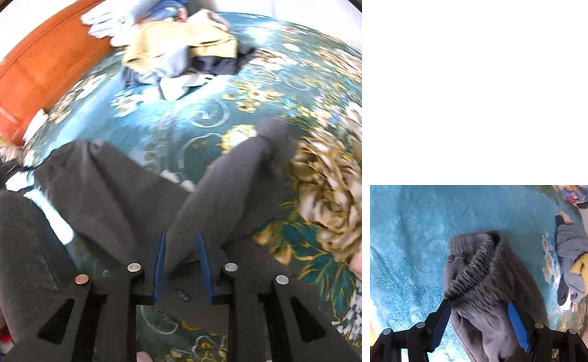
camera-to-point (x=380, y=271) distance (centimeters): 13.6
the yellow garment at (x=577, y=265) range from camera (centimeters): 34.7
point (x=399, y=188) depth (centimeters): 13.8
proximity winner point (x=408, y=229) vs point (x=565, y=228): point (x=408, y=229)
